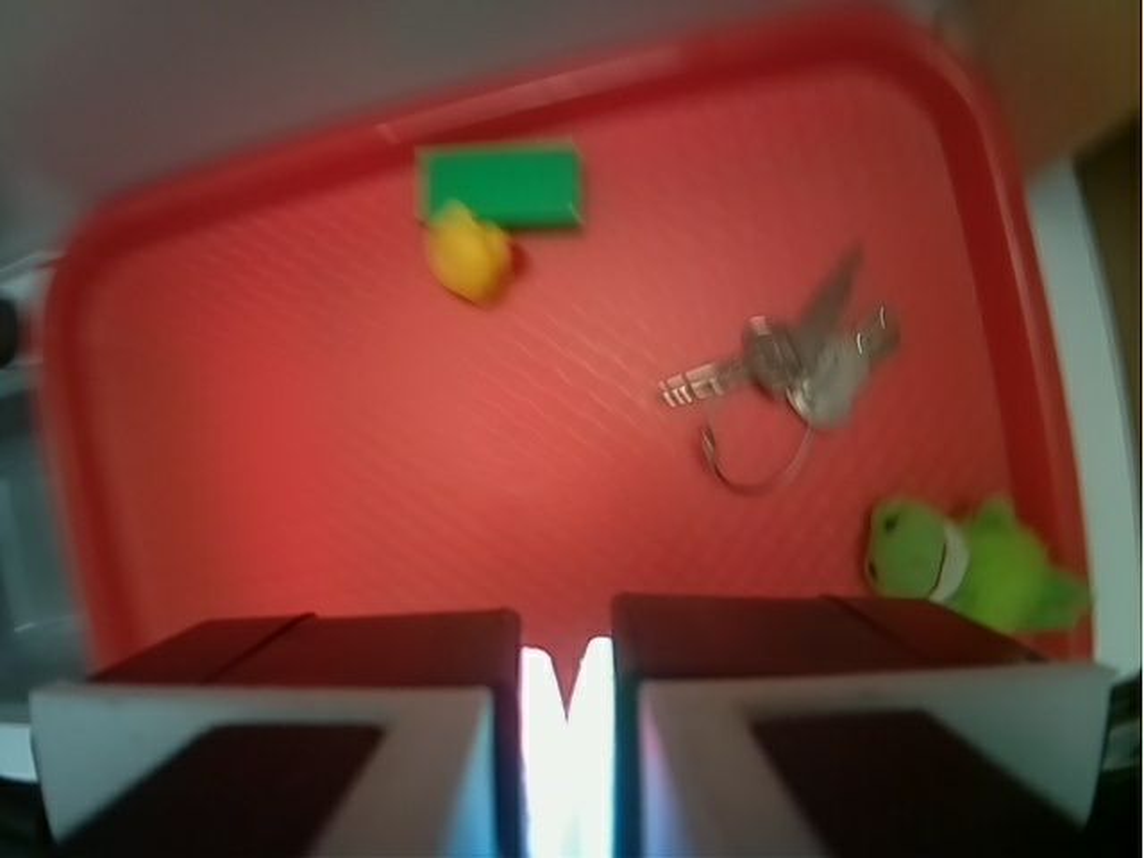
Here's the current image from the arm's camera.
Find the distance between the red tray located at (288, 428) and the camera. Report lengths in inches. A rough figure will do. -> It's roughly 10 in from the lens.
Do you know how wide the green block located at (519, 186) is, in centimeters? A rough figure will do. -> Around 3 cm, I'd say.
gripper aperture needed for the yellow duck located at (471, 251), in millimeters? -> That'd be about 35 mm.
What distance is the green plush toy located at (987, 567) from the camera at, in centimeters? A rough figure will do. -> Close to 19 cm.
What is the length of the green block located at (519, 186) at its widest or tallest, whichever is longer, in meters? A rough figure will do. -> Maybe 0.06 m.
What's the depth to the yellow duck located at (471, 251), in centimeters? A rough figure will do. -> Depth: 21 cm.
